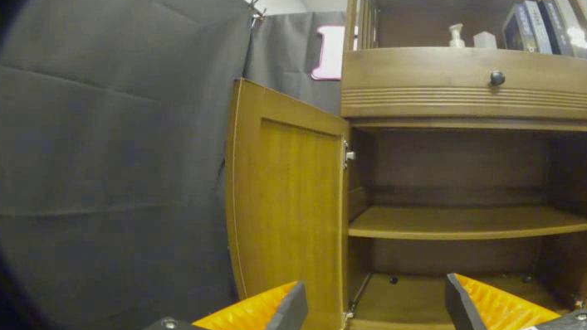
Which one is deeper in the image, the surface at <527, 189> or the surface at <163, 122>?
The surface at <163, 122>

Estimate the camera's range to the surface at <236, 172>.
26.1 centimeters

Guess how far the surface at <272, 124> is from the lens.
31.0 centimeters

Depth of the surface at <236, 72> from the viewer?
126.9 centimeters

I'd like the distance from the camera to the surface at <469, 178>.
69.4 centimeters

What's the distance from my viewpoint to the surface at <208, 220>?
106.0 centimeters

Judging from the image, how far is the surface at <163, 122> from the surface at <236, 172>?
85.8 centimeters

